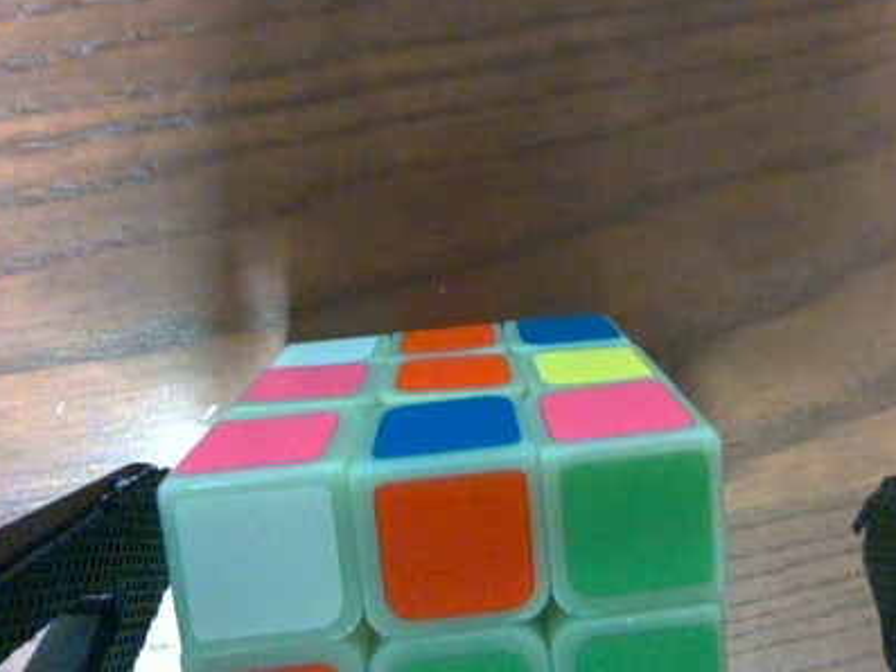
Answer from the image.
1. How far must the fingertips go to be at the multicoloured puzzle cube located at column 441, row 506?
The separation between the fingertips and the multicoloured puzzle cube located at column 441, row 506 measures 3 cm.
